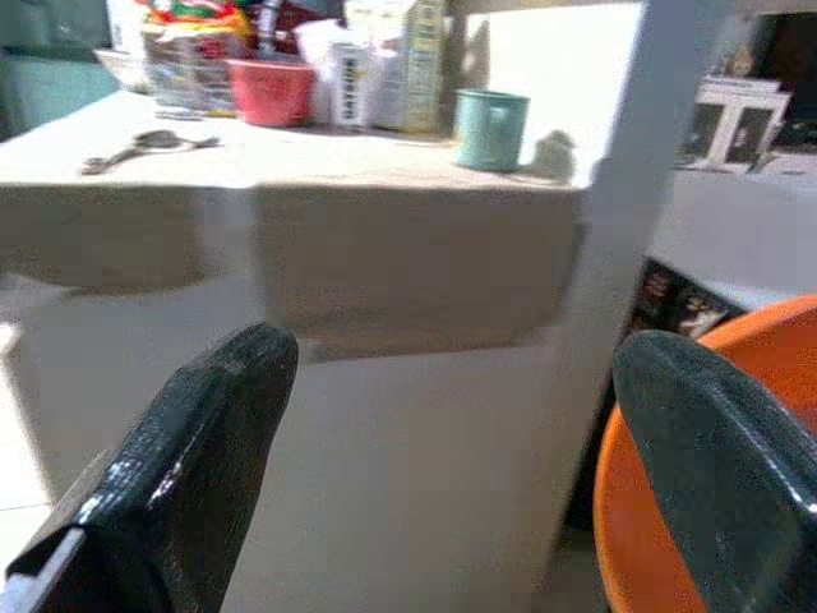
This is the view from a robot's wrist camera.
<question>Which is farther from the spot the photo was taken from, the red cup or the teal mug?</question>
<answer>The red cup.</answer>
<question>If you measured straight from the red cup at <262, 102> to the teal mug at <489, 121> with a ruler, what would you get?</question>
<answer>0.32m.</answer>
<question>Planning a pinch grasp on the teal mug: how wide is it?</question>
<answer>0.07m.</answer>
